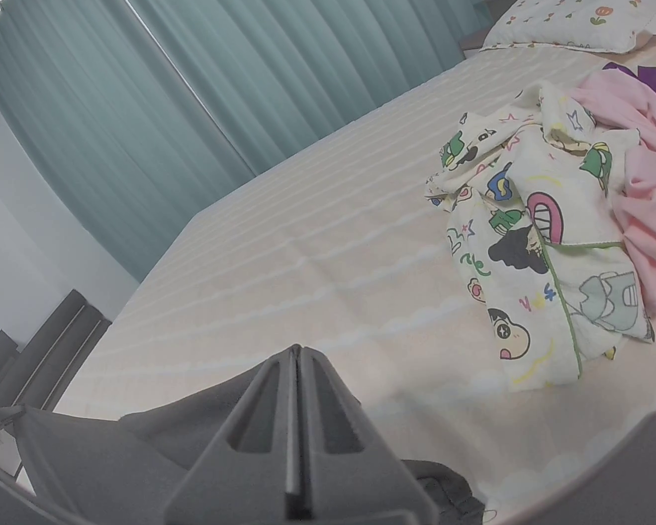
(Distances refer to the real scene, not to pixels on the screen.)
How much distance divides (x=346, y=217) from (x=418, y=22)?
127.0 centimetres

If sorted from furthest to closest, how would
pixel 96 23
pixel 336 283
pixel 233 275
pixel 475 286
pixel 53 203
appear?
pixel 53 203
pixel 96 23
pixel 233 275
pixel 336 283
pixel 475 286

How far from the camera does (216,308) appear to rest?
43.6cm

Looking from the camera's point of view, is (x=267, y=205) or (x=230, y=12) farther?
(x=230, y=12)

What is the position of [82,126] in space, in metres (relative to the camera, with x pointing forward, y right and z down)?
(1.069, -1.604, -0.846)

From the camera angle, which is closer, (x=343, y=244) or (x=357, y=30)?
(x=343, y=244)

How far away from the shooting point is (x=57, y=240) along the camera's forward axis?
4.473ft

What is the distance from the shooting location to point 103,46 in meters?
0.786

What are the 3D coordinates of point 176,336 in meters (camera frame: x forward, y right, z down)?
(0.434, -0.279, 0.148)

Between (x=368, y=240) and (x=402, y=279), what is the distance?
0.097m

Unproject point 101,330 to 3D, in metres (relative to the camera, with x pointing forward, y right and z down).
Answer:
(1.556, -1.740, 0.614)

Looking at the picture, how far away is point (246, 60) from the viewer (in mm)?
1005

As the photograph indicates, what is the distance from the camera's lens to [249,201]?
33.74 inches

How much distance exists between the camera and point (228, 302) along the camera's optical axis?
1.411ft

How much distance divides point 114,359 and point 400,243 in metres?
0.687

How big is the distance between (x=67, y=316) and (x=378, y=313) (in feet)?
7.536

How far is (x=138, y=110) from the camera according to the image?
109.7cm

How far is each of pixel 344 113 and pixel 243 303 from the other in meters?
1.196

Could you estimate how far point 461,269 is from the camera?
23.8cm

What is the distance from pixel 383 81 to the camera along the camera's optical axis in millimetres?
1119

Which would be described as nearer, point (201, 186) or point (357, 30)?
point (357, 30)

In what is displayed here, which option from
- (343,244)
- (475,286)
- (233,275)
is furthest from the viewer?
(233,275)

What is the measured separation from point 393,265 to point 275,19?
1326 millimetres
